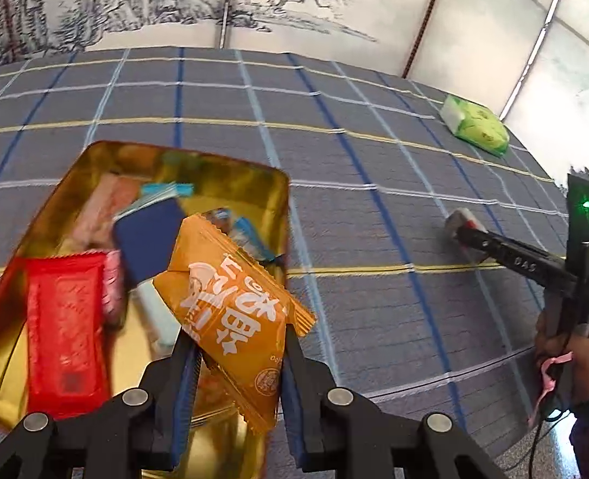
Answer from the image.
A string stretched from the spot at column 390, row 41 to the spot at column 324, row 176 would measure 62.7 centimeters.
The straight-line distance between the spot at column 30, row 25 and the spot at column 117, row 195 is 62.3 centimeters.
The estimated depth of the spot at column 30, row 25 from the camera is 43.9 centimeters.
